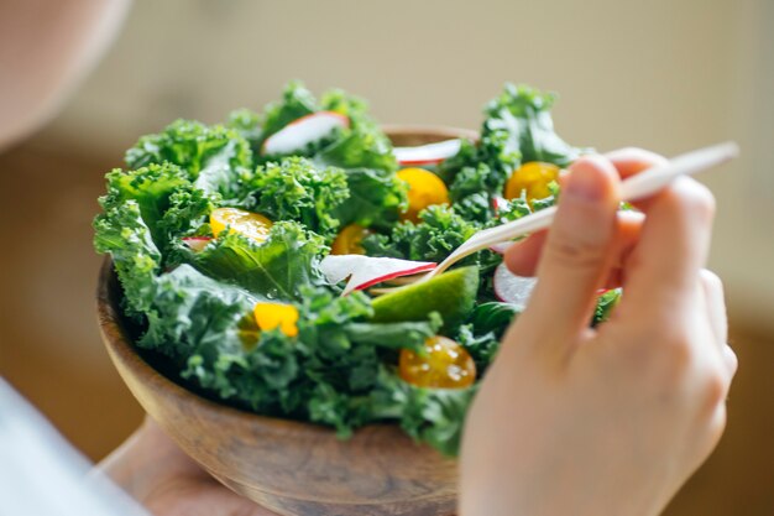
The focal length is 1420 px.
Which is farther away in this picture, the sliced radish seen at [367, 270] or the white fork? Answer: sliced radish
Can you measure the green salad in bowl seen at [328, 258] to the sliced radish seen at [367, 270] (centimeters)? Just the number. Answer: 2.3
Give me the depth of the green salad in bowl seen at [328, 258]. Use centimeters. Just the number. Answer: 51.1
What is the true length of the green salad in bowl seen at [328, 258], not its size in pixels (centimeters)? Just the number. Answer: 18.0
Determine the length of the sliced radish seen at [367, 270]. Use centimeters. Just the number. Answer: 4.0
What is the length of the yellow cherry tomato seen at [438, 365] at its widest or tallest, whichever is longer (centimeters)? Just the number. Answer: 2.4
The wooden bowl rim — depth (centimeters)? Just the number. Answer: 45.8
